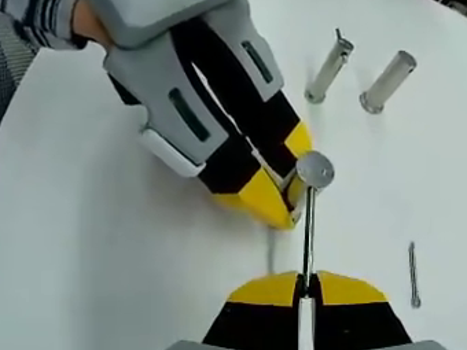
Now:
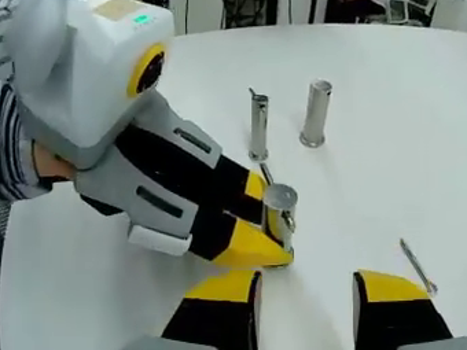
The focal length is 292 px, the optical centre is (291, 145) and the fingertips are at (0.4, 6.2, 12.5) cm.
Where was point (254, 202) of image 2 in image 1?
[288, 156]
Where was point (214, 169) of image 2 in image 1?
[265, 103]
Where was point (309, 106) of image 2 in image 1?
[385, 72]
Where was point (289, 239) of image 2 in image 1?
[301, 207]
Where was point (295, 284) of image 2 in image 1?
[283, 252]
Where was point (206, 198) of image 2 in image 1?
[241, 130]
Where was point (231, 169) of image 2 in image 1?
[282, 111]
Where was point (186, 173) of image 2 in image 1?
[233, 95]
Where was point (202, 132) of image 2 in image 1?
[271, 56]
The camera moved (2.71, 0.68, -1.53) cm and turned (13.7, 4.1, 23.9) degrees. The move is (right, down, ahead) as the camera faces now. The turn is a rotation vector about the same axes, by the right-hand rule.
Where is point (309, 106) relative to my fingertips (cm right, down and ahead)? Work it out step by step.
In image 1: (385, 72)
Lens distortion: too large to triangulate
Depth by eye ≈ 26.8 cm
Right of the camera = (x - centre x) * depth / focal length = (309 - 291) * 26.8 / 292 = 1.7 cm
Down from the camera = (y - centre y) * depth / focal length = (106 - 145) * 26.8 / 292 = -3.6 cm
From the fingertips = (right, down, depth) - fingertips = (1.7, -3.6, 26.8) - (0.4, 6.2, 12.5) = (1.3, -9.8, 14.3) cm
If I closed now, would that point be between the fingertips? no
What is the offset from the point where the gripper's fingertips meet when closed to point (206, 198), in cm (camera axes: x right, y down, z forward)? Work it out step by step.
In image 1: (241, 130)
Lens distortion: too large to triangulate
Depth by eye ≈ 17.4 cm
Right of the camera ≈ -5.3 cm
Down from the camera ≈ 3.3 cm
From the fingertips = (right, down, depth) - fingertips = (-5.3, 3.3, 17.4) - (0.4, 6.2, 12.5) = (-5.7, -2.9, 4.9) cm
If I closed now, would that point be between the fingertips? no
